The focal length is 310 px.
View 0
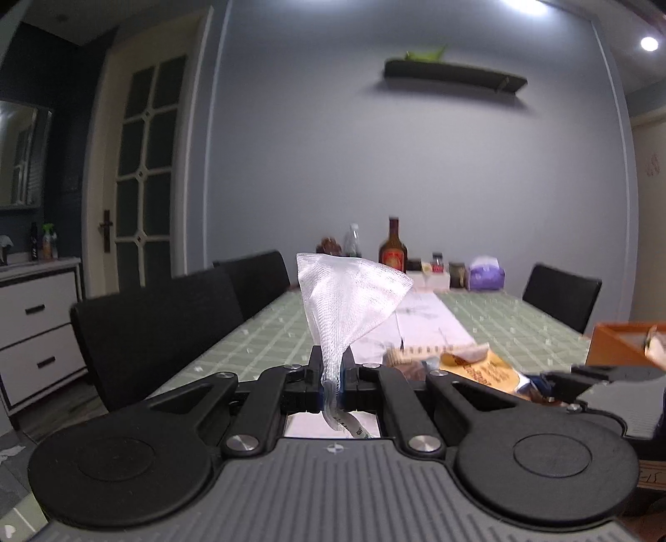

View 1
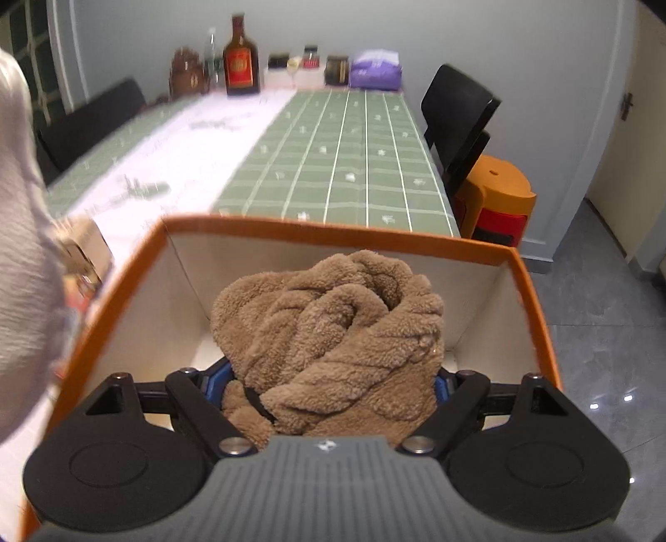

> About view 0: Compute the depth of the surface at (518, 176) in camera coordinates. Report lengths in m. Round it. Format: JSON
{"result_m": 1.07}
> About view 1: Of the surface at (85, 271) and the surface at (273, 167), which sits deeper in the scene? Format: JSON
{"result": "surface at (273, 167)"}
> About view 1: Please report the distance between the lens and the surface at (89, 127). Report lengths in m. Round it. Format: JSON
{"result_m": 0.58}
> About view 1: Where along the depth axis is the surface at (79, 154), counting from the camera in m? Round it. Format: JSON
{"result_m": 0.55}
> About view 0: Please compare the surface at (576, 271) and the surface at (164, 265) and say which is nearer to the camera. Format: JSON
{"result": "surface at (576, 271)"}
